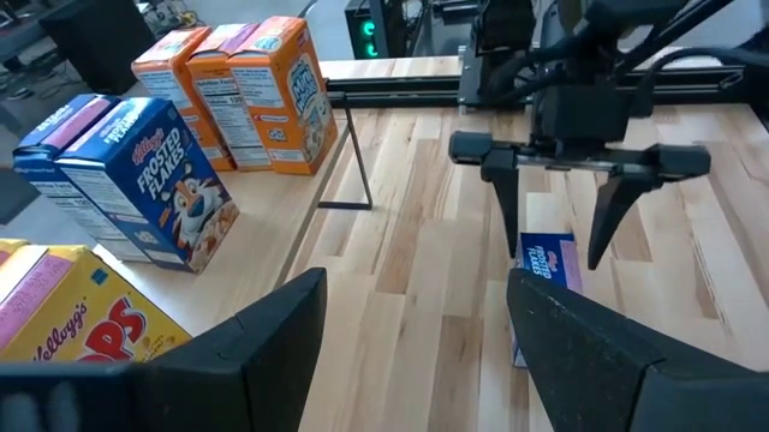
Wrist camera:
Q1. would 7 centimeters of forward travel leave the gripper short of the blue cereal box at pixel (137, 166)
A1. yes

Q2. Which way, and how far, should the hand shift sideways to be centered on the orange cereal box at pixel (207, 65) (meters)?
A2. left 0.156

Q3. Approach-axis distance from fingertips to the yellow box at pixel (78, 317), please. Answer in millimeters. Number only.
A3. 56

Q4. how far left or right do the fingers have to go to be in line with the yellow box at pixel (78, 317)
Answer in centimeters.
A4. left 15.4

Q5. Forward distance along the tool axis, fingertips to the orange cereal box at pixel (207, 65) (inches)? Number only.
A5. 9.4

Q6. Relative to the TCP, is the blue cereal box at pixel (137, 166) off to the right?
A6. no

